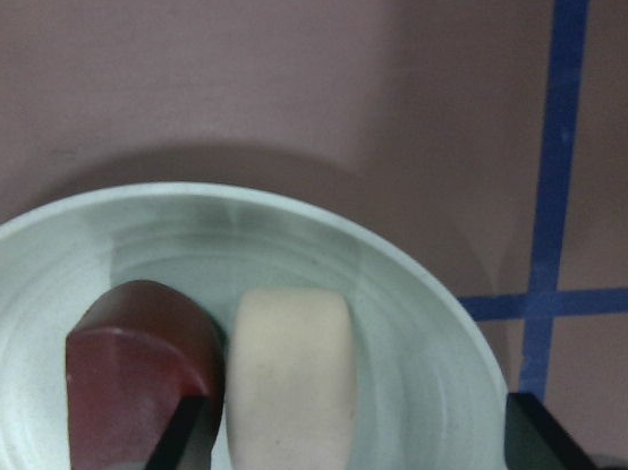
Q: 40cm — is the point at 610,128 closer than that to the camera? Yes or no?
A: Yes
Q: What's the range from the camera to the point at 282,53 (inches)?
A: Around 5.8in.
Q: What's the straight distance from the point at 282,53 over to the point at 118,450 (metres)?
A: Straight line: 0.119m.
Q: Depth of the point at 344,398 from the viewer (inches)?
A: Close to 5.9in.
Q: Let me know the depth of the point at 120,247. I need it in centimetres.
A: Depth: 16.2cm.
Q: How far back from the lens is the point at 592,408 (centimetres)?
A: Maybe 19.3cm.
